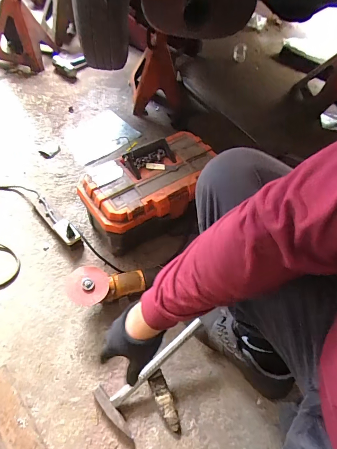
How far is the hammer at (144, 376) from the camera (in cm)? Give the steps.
Edge pixels: (94, 397), (201, 323)
Actual size across the view ≈ 29.0 cm
Apparent size = √((201 - 94)² + (397 - 323)²) = 130 px
Focal length ≈ 310 px
Depth = focal length · actual size / apparent size = 310 · 29.0 / 130 = 69.2 cm
